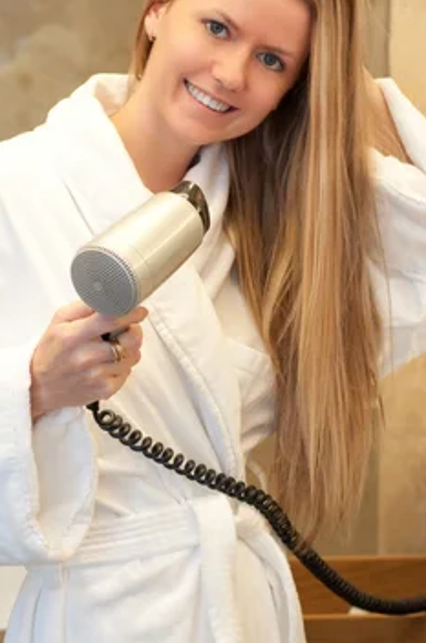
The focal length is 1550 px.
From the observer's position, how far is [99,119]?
5.82ft

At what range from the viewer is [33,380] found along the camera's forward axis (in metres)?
1.50

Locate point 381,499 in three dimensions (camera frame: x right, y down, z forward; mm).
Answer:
(305, 324, 2818)

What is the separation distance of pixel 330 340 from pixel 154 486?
0.89 ft

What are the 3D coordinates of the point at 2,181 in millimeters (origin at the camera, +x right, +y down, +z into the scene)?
(-231, -153, 1692)

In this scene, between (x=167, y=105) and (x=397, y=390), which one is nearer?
(x=167, y=105)

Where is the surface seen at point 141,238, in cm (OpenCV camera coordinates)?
(-6, -7, 134)

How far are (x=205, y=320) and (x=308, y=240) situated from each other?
16 cm

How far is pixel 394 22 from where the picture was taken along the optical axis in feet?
8.90

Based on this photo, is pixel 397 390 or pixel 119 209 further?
pixel 397 390

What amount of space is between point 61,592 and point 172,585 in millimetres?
122

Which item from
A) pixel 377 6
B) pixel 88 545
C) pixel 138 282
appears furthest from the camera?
pixel 377 6

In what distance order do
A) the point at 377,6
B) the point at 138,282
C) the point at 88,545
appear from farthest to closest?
the point at 377,6, the point at 88,545, the point at 138,282

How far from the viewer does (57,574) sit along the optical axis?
1673 mm

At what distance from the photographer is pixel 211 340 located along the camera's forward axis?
1.73 m

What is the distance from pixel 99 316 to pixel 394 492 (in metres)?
1.51

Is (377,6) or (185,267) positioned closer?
(185,267)

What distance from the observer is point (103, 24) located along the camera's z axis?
8.65 ft

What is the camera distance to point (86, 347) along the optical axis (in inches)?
56.5

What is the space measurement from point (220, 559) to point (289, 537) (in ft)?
0.61

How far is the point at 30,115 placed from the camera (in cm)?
267

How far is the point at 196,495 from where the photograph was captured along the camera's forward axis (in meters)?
1.74

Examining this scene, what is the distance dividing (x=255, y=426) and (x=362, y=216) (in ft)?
0.95
